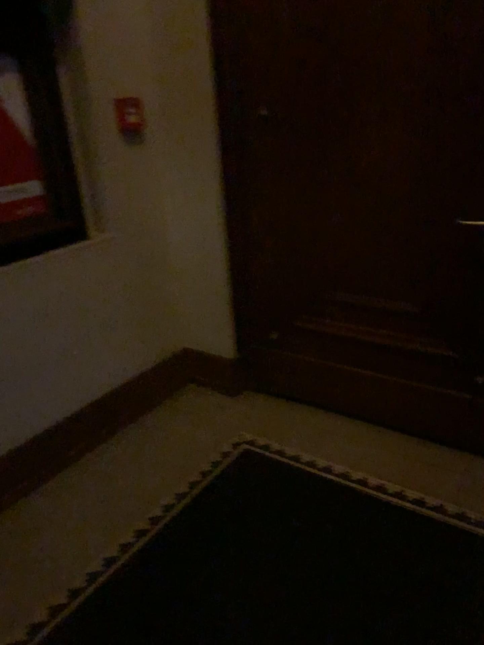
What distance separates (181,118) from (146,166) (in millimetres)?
285

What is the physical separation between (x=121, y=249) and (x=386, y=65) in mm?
1431

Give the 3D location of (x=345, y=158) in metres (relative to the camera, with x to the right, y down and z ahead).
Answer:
(0.44, -0.66, 2.25)

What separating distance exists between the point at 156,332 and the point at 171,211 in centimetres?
66

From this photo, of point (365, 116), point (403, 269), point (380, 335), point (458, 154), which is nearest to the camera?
point (458, 154)

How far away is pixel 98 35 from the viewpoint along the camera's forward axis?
2.30m

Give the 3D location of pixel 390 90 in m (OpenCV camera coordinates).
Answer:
(0.57, -0.86, 2.05)

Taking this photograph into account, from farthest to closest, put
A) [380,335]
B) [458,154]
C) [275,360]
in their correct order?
[275,360] > [380,335] > [458,154]

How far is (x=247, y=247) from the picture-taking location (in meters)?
2.72

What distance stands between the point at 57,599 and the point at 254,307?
5.21 ft

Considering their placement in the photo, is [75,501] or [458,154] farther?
[75,501]

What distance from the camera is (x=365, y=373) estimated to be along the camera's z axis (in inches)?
100

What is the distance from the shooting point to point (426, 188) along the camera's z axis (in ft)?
6.90

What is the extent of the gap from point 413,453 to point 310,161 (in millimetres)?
1375

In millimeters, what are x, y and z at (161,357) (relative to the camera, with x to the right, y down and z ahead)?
(-446, 237, 2992)

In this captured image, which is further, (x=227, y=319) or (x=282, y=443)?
(x=227, y=319)

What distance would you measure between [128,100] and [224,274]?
37.1 inches

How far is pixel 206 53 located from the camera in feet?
7.84

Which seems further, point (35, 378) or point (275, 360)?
point (275, 360)

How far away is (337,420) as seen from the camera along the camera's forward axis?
2650 mm

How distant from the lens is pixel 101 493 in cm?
227

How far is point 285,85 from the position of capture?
228 cm

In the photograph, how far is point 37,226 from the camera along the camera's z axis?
2.24 m
